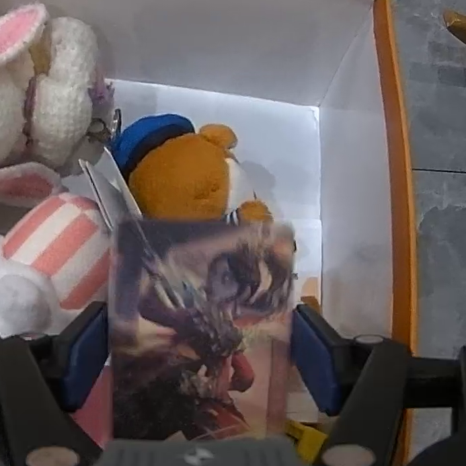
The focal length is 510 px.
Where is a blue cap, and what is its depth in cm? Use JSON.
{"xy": [148, 136], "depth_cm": 24.0}
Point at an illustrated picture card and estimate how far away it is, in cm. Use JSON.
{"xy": [203, 292], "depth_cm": 12.6}
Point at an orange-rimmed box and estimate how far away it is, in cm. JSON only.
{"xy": [396, 144], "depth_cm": 18.3}
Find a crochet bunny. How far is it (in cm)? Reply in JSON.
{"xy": [3, 118], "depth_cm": 20.6}
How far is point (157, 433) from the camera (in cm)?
11.8
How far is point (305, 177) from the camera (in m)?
0.293
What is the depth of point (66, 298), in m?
0.201
